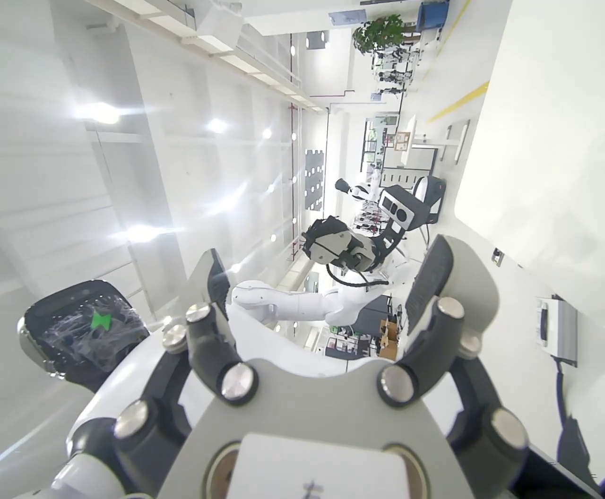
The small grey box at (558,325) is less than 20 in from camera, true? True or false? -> false
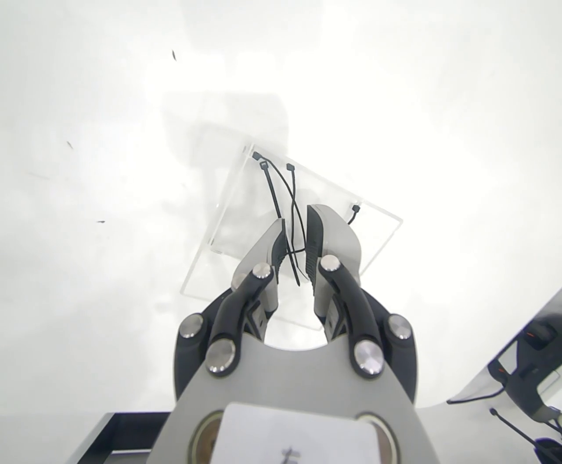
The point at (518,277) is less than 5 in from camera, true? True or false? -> false
